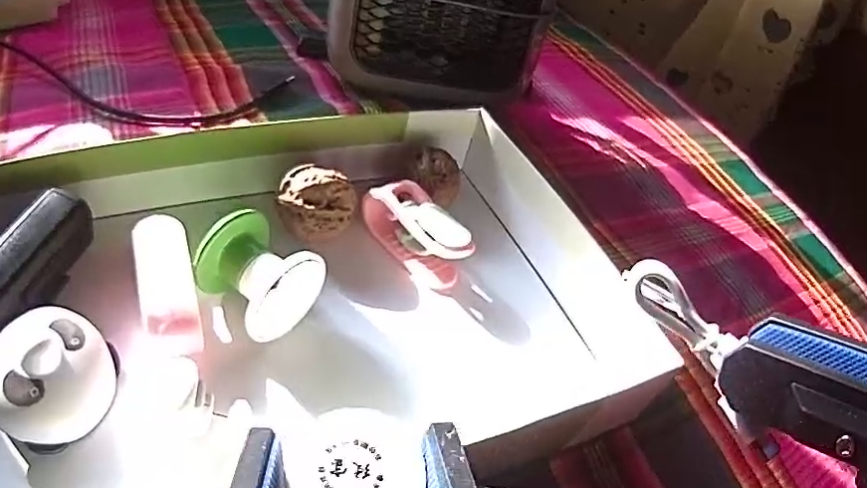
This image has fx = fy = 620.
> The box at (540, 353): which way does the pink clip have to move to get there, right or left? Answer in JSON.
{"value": "right"}
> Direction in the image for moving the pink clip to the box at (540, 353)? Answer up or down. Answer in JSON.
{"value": "down"}
